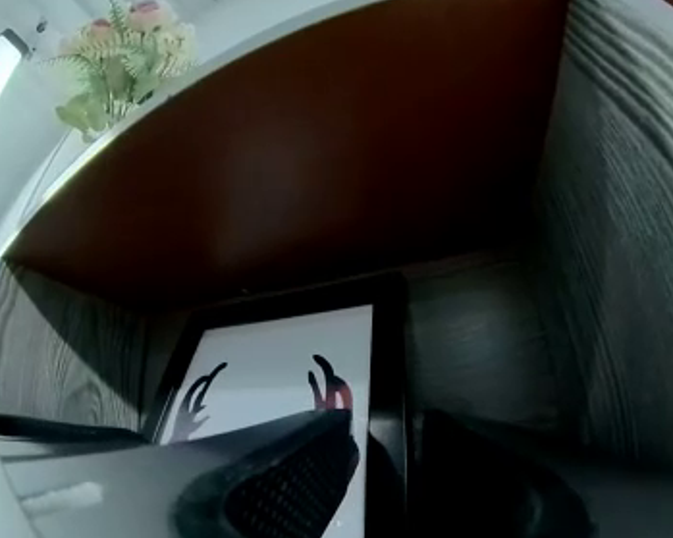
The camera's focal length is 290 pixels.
Operator: Tell me the distance from the viewpoint to the point at [382, 128]. Round it. Spell it out.
Robot: eight centimetres
Operator: Tell me the distance from the viewpoint to the point at [215, 355]. Round it. Spell it out.
Robot: seventeen centimetres
Operator: Tell me the distance from the viewpoint to the point at [450, 386]. Round it. Spell it out.
Robot: thirteen centimetres
Operator: Tell me the distance from the viewpoint to the point at [469, 402]. Round it. Spell it out.
Robot: twelve centimetres
Operator: Tell me the distance from the viewpoint to the point at [623, 380]. Round it. Spell it out.
Robot: five centimetres
Operator: Tell me the distance from the viewpoint to the point at [296, 240]. Round it. Spell it out.
Robot: fourteen centimetres
Operator: quick q: the point at [450, 155] under 5 centimetres from the cam? (Y/N)
Robot: N
